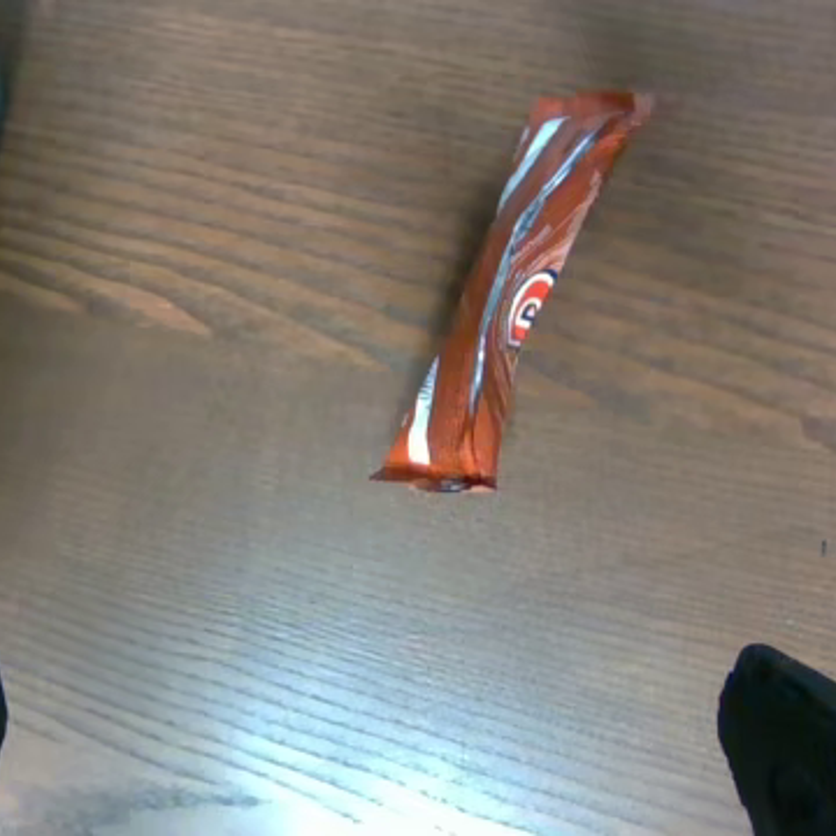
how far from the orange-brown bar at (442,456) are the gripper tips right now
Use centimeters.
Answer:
17.7
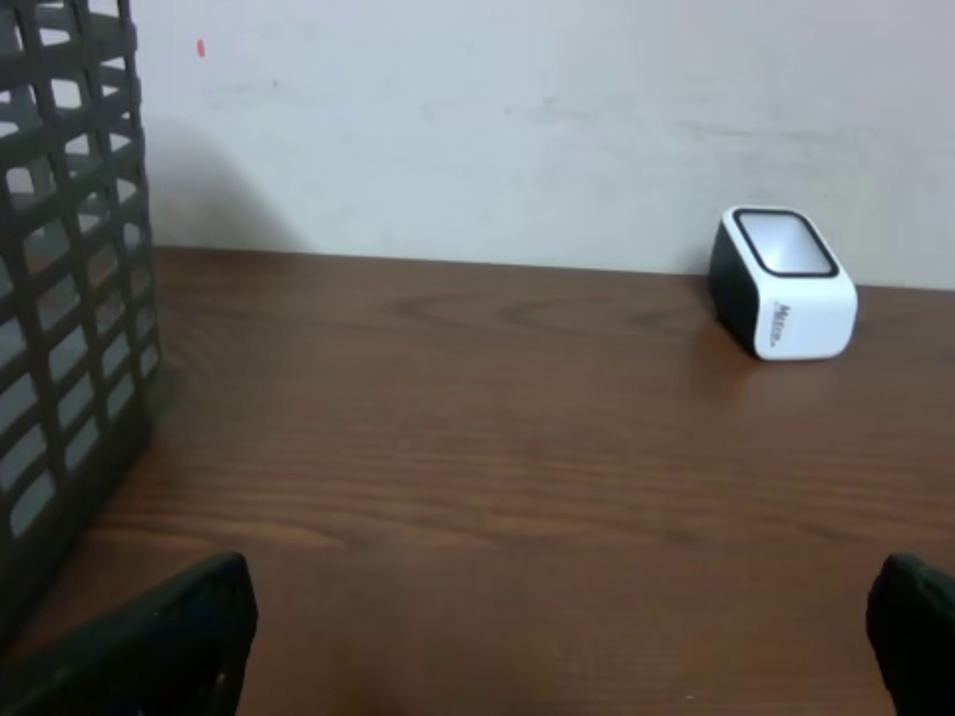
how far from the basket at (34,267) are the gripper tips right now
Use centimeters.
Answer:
23.8
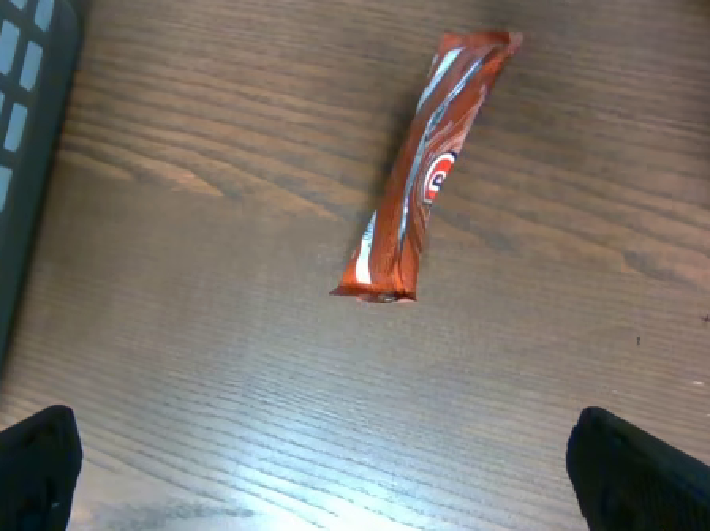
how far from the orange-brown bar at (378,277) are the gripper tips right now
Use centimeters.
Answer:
17.7
